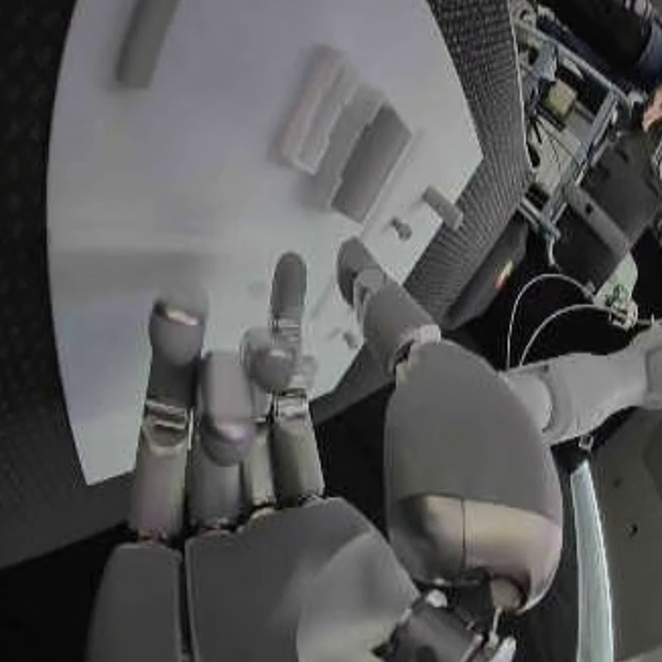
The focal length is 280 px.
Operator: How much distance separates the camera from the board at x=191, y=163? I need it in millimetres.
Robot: 114mm
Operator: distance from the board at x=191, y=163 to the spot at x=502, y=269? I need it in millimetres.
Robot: 1800mm
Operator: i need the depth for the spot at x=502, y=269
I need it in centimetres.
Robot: 149.3cm
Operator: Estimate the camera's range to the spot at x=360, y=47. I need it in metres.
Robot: 0.125m
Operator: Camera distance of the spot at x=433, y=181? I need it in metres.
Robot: 0.259m
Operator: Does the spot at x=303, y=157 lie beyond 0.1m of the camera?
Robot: yes
